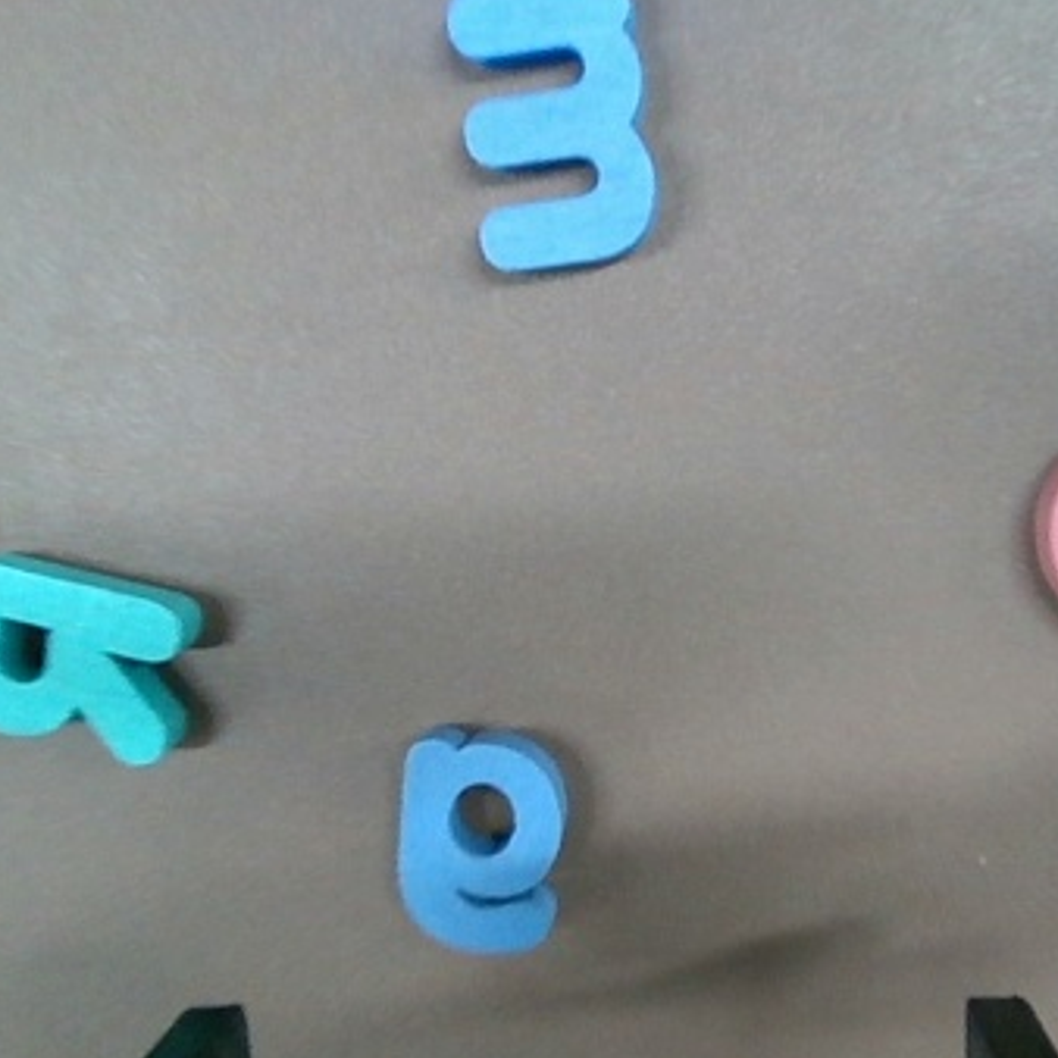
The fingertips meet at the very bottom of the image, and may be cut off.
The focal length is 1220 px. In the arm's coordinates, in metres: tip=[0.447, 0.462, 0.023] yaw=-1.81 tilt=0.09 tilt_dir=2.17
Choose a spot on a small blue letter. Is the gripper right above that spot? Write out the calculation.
Small blue letter: at (474, 887)
Going straight down, the gripper lands at: (632, 923)
Offset right in the picture ≈ -0.023 m
Offset up in the picture ≈ 0.010 m
Picture right, in the arm's axes = (cos(yaw), sin(yaw)) = (cos(-1.81), sin(-1.81)) = (-0.237, -0.972)
Picture up, in the arm's axes = (-sin(yaw), cos(yaw)) = (0.972, -0.237)
Move = offset right × picture right + offset up × picture up = -0.023 × (-0.237, -0.972) + 0.010 × (0.972, -0.237) = (0.015, 0.020) m
Goal = tip + move = (0.447, 0.462) + (0.015, 0.020) = (0.462, 0.482) m
Length of the move = √(0.015² + 0.020²) = 0.025 m
Lined up (within 0.02 m)? 0.025 ≥ 0.02, so no
